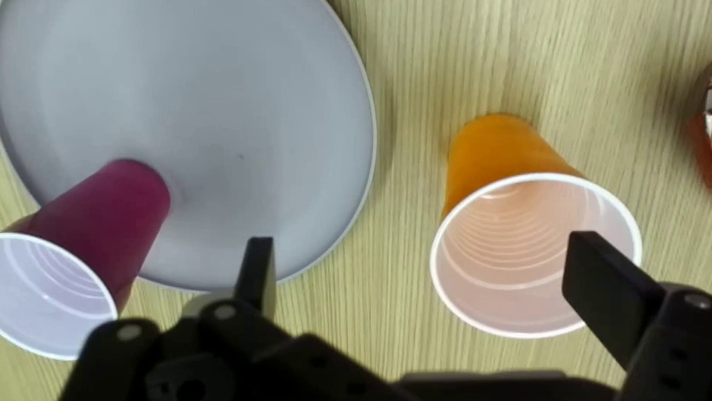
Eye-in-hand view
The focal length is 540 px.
I'd like the distance from the camera to the orange cup at column 521, row 244. (in centimeters)
About 32 cm.
closest to cam between the plate at column 195, row 67 and the surface at column 526, row 359?
The plate at column 195, row 67.
Could you estimate how far the maroon cup at column 100, row 231 is from the camera? (in centimeters)
About 30 cm.
What's the camera's distance to the bench at column 425, row 16? (in centimeters)
About 32 cm.
